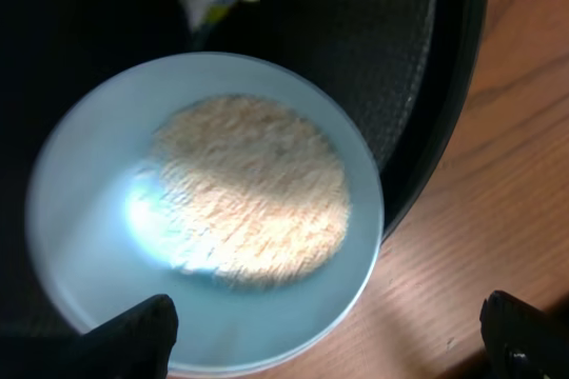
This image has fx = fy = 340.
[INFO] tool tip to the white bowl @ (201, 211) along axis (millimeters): 64
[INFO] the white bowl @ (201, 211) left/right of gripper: left
